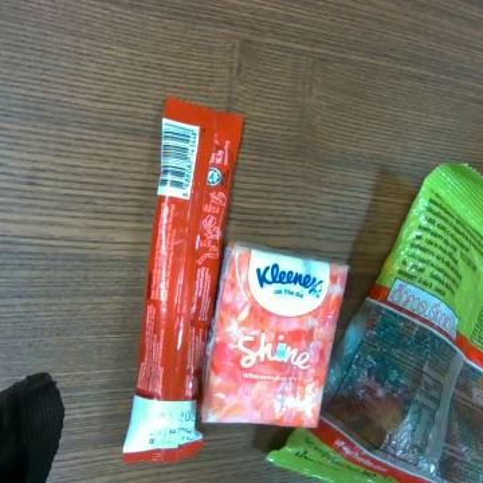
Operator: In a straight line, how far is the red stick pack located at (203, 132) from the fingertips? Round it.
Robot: 13 cm
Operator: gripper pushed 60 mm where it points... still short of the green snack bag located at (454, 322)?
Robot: yes
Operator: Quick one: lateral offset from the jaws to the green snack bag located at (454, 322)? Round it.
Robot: right 9 cm
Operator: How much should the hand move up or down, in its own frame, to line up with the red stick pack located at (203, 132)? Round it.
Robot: up 3 cm
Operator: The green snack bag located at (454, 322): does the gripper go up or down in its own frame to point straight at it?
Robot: down
